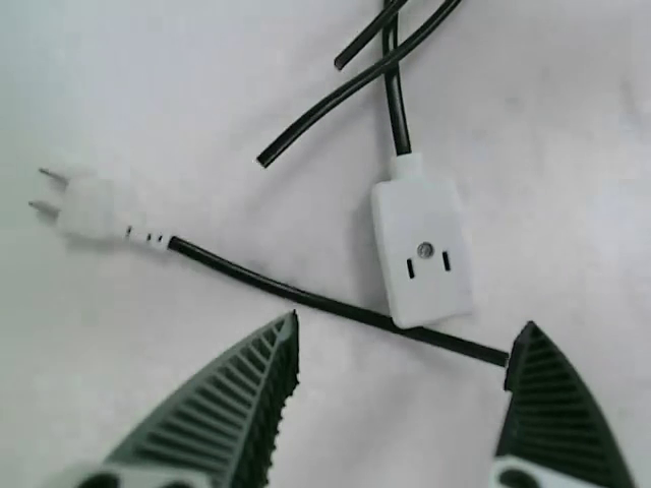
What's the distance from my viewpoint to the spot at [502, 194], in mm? Somewhere near 147 millimeters.
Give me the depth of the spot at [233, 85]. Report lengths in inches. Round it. It's about 6 inches away.
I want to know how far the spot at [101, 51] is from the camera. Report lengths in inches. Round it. I'd say 5 inches.
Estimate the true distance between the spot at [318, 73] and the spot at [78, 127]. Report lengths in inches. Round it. Straight line: 3 inches.
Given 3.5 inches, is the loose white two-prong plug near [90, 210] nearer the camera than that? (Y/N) N
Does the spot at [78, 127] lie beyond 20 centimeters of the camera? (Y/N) N
